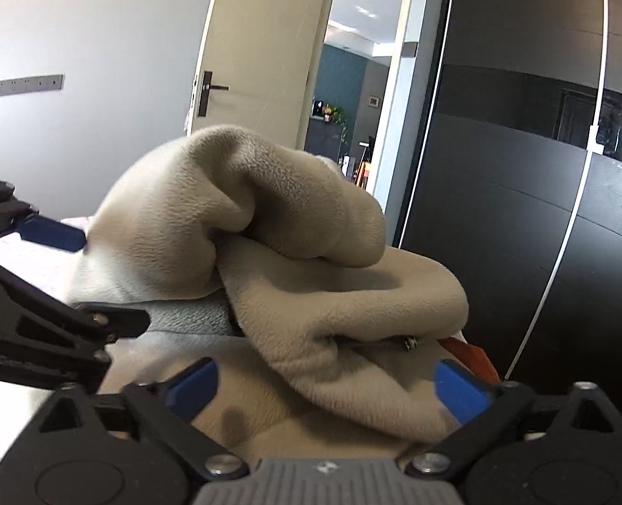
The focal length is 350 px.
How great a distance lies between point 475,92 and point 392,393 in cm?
148.9

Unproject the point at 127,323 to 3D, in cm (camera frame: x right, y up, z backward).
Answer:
(-9.9, -3.6, -16.9)

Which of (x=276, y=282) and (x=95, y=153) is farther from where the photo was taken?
(x=95, y=153)

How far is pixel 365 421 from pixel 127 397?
0.349 ft

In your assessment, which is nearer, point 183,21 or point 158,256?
point 158,256

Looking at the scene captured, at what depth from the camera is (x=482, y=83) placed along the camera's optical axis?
1230 millimetres

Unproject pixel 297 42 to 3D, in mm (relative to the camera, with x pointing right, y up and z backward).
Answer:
(-97, 1310, -1925)

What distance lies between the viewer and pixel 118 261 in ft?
0.58

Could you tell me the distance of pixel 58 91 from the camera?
1.37 m

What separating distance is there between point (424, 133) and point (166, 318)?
1.56m

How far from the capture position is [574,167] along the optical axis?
3.162 feet

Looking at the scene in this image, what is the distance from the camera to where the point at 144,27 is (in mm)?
1465

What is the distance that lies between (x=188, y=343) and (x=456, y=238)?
1.41 metres

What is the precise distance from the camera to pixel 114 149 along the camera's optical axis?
5.404 feet

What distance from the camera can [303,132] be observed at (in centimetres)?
223.8

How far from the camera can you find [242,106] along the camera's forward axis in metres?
1.86

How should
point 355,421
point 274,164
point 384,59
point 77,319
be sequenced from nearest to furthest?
point 77,319 → point 355,421 → point 274,164 → point 384,59

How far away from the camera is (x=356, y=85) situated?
4476mm

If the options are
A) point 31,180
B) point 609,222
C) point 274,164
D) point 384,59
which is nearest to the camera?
point 274,164

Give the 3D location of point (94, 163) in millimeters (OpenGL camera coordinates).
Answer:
(-1169, 497, -1608)

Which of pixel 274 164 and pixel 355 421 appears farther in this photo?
pixel 274 164

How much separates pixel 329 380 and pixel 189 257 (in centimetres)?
8.8

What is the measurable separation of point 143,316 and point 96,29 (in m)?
2.00
